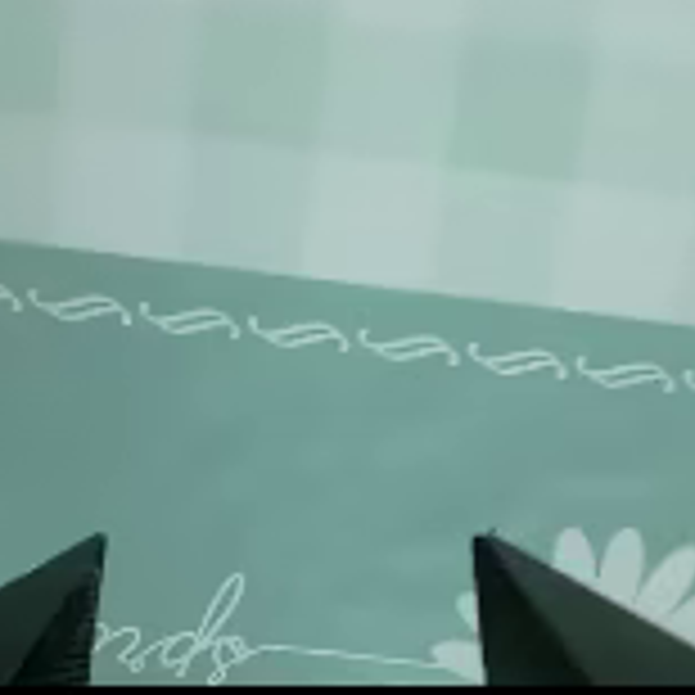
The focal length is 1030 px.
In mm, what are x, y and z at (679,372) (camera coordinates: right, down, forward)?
(109, 8, 349)

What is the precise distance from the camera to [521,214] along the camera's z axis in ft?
1.093

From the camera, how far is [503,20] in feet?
1.045

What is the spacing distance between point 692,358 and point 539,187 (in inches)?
3.05

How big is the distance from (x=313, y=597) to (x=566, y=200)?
0.524 feet

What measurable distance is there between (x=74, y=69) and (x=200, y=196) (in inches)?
2.12

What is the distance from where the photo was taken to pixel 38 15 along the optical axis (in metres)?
0.309

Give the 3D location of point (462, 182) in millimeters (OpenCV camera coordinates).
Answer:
(36, -52, 330)

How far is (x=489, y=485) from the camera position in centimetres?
35.5

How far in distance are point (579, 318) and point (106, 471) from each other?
0.545 ft

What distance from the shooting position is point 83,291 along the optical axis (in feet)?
1.089

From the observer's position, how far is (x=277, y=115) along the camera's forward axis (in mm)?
321

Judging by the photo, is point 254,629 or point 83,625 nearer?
point 83,625

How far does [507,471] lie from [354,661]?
8.8 centimetres

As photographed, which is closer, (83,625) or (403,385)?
(83,625)

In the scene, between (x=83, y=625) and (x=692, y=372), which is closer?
(x=83, y=625)

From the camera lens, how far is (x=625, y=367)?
1.140 feet

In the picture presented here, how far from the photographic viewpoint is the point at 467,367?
1.131 feet

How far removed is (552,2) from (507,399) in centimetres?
12.5

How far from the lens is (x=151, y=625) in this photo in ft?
1.188

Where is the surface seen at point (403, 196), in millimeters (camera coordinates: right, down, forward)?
(18, -48, 330)
